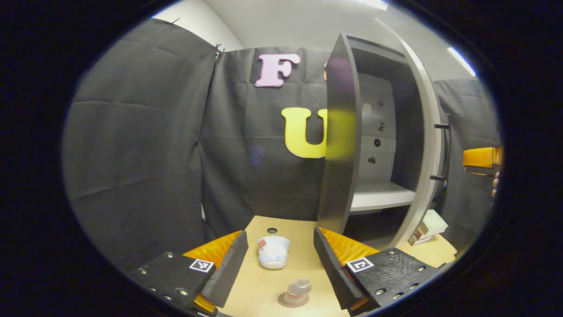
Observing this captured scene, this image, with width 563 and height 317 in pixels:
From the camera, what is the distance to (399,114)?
55.0 cm

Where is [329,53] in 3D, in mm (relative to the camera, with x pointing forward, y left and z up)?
(758, -346, 852)

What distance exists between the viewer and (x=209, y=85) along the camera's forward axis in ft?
2.62

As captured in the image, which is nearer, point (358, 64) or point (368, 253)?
point (368, 253)

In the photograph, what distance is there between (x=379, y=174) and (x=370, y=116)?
334 mm

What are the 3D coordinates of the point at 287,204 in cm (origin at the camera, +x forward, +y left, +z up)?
(86.2, -3.4, -31.8)

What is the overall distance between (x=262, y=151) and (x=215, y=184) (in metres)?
0.38

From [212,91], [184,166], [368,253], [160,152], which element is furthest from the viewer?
[212,91]

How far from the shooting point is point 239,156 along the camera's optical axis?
2.752 feet

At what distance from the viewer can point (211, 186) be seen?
0.84 m

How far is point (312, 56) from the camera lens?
2.534ft

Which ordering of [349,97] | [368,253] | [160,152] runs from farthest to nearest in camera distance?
[160,152]
[349,97]
[368,253]

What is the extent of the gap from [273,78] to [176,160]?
794 millimetres

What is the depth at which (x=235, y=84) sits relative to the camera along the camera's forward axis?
2.665 feet

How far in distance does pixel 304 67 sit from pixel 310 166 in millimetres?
722

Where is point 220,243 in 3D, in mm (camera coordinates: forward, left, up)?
(108, 57, -90)

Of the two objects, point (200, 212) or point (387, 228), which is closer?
point (387, 228)

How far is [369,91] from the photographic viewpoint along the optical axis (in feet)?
1.94

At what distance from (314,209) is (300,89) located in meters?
0.84

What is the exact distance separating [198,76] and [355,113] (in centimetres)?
94.0

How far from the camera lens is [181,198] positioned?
656 mm

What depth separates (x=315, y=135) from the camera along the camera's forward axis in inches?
31.58

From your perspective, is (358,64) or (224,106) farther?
(224,106)
